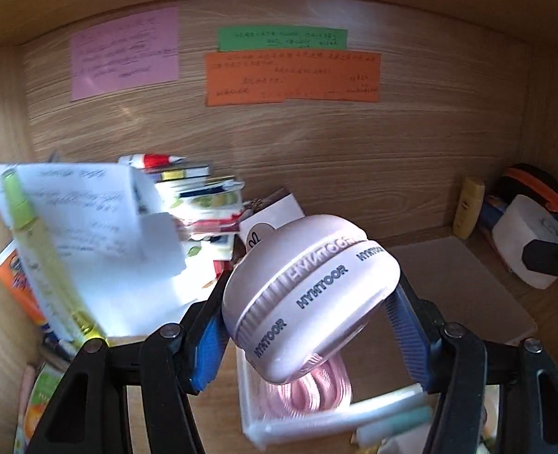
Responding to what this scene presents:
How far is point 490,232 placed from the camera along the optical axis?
0.363 m

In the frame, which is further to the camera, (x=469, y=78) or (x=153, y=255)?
(x=469, y=78)

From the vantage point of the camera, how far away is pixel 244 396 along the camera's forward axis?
0.166 m

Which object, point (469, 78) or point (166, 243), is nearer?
point (166, 243)

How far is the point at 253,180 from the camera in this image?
359 mm

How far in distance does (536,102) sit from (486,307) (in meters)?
0.393

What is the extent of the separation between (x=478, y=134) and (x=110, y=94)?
53.6 cm

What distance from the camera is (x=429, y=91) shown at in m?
0.314

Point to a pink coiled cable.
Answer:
(318, 389)

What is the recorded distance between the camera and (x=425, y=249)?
0.952 ft

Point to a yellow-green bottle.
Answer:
[45, 260]

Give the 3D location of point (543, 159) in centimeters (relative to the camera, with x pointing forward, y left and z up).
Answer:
(31.6, -45.4, 10.8)

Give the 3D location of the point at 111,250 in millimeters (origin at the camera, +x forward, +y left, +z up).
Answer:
(190, 130, -21)

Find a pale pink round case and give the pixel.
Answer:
[309,297]

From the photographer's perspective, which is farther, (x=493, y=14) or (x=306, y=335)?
(x=493, y=14)

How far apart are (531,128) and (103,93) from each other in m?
0.669

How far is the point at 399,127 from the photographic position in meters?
0.341

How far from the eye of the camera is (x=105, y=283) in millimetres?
258

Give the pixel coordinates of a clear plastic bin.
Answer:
[465, 288]

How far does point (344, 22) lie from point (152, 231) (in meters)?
0.303

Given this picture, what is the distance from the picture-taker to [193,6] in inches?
9.07
